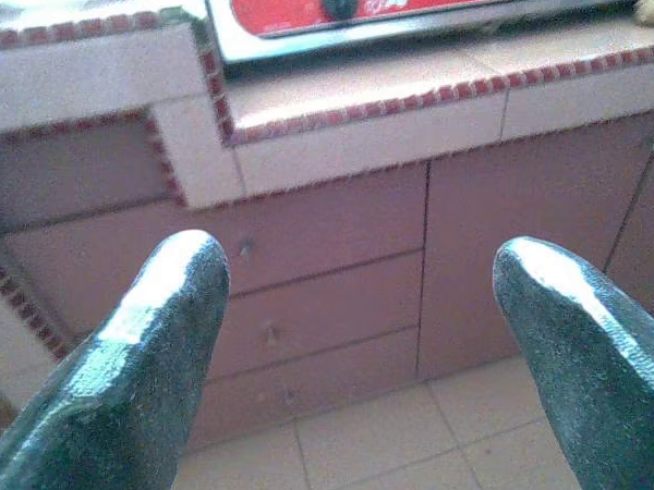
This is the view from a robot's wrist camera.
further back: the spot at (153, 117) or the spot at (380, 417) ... the spot at (380, 417)
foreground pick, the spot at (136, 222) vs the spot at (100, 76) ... the spot at (100, 76)
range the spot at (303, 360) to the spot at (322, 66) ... 46.8 centimeters
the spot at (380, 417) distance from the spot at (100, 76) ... 76.5 centimeters
